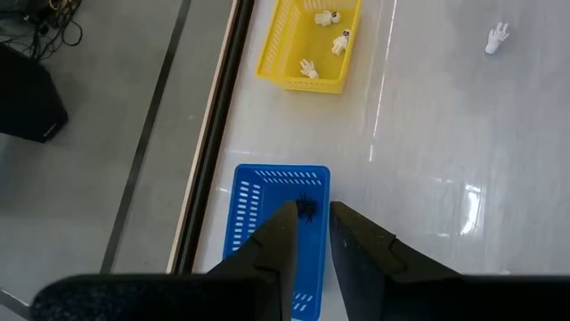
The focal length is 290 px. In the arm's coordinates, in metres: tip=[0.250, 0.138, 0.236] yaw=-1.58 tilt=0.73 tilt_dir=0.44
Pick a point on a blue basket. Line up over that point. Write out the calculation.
Blue basket: at (268, 184)
Spot straight below the gripper: (374, 238)
Gap right in the picture: about -0.126 m
Gap up in the picture: about 0.071 m
Picture right, in the arm's axes = (cos(yaw), sin(yaw)) = (cos(-1.58), sin(-1.58)) = (-0.009, -1.000)
Picture up, in the arm's axes = (-sin(yaw), cos(yaw)) = (1.000, -0.009)
Move = gap right * picture right + gap up * picture up = -0.126 * (-0.009, -1.000) + 0.071 * (1.000, -0.009) = (0.072, 0.125) m
Target = tip + move = (0.250, 0.138) + (0.072, 0.125) = (0.322, 0.263) m
Distance to move = sqrt(0.072^2 + 0.125^2) = 0.144 m
Lined up to begin with (within 0.02 m)? 0.144 >= 0.02, so no
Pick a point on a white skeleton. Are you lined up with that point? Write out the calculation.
White skeleton: at (497, 35)
Spot straight below the gripper: (374, 238)
Gap right in the picture: about 0.153 m
Gap up in the picture: about 0.216 m
Picture right, in the arm's axes = (cos(yaw), sin(yaw)) = (cos(-1.58), sin(-1.58)) = (-0.009, -1.000)
Picture up, in the arm's axes = (-sin(yaw), cos(yaw)) = (1.000, -0.009)
Move = gap right * picture right + gap up * picture up = 0.153 * (-0.009, -1.000) + 0.216 * (1.000, -0.009) = (0.215, -0.155) m
Target = tip + move = (0.250, 0.138) + (0.215, -0.155) = (0.465, -0.017) m
Distance to move = sqrt(0.215^2 + (-0.155)^2) = 0.265 m
Lined up (within 0.02 m)? 0.265 >= 0.02, so no
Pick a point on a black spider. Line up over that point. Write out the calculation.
Black spider: at (305, 201)
Spot straight below the gripper: (374, 238)
Gap right in the picture: about -0.076 m
Gap up in the picture: about 0.045 m
Picture right, in the arm's axes = (cos(yaw), sin(yaw)) = (cos(-1.58), sin(-1.58)) = (-0.009, -1.000)
Picture up, in the arm's axes = (-sin(yaw), cos(yaw)) = (1.000, -0.009)
Move = gap right * picture right + gap up * picture up = -0.076 * (-0.009, -1.000) + 0.045 * (1.000, -0.009) = (0.046, 0.076) m
Target = tip + move = (0.250, 0.138) + (0.046, 0.076) = (0.296, 0.214) m
Distance to move = sqrt(0.046^2 + 0.076^2) = 0.089 m
Lined up to begin with (within 0.02 m)? 0.089 >= 0.02, so no
